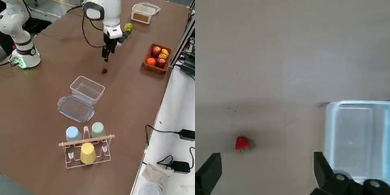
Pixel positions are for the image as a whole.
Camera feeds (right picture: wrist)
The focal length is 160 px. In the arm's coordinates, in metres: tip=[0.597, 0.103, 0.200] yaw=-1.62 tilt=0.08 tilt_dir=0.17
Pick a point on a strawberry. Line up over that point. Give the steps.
Strawberry: at (242, 144)
Spot straight below the gripper: (275, 119)
Error right in the picture ≈ -0.071 m
Error up in the picture ≈ -0.050 m
Picture right, in the arm's axes = (cos(yaw), sin(yaw)) = (cos(-1.62), sin(-1.62)) = (-0.049, -0.999)
Picture up, in the arm's axes = (-sin(yaw), cos(yaw)) = (0.999, -0.049)
Move = error right × picture right + error up × picture up = -0.071 × (-0.049, -0.999) + (-0.050) × (0.999, -0.049) = (-0.046, 0.073) m
New position = tip + move = (0.597, 0.103) + (-0.046, 0.073) = (0.551, 0.176) m
Length of the move = √((-0.046)² + 0.073²) = 0.086 m
Lined up already (within 0.02 m)? 0.086 ≥ 0.02, so no
